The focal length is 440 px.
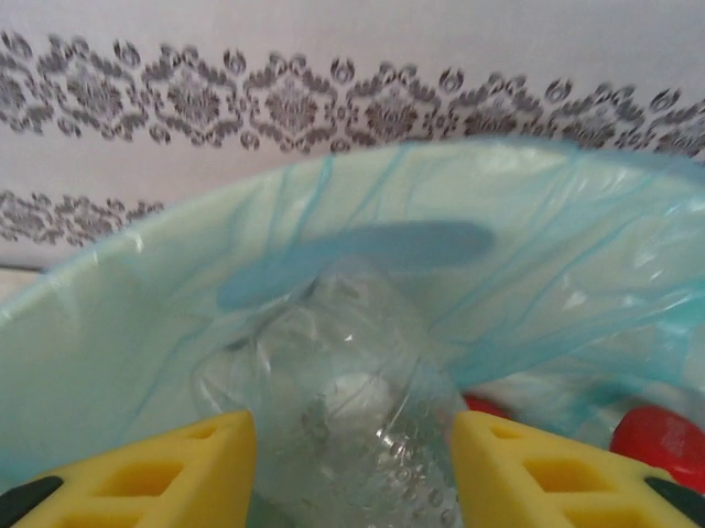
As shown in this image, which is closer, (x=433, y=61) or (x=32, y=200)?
(x=433, y=61)

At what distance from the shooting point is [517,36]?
0.214 metres

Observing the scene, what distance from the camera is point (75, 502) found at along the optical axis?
0.058 meters

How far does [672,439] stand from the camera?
0.146 meters

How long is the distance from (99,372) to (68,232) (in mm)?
341

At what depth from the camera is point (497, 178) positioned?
0.115m

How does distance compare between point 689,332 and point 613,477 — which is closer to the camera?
point 613,477

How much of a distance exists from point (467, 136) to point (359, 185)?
18.3 cm

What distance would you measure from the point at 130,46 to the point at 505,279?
0.745ft

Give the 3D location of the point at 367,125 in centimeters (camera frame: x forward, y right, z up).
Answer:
(26.6, 0.9, 8.8)

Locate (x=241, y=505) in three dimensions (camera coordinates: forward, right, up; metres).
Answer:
(0.084, -0.022, -0.046)

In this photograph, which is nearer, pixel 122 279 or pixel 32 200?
pixel 122 279

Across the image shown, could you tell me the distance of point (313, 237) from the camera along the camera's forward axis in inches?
4.76

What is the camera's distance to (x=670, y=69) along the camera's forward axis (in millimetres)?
222

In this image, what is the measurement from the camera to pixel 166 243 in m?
0.095

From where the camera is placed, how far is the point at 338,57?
23.0cm

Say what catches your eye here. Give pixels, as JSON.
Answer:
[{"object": "clear bottle", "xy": [353, 386]}]

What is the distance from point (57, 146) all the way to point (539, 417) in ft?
1.123
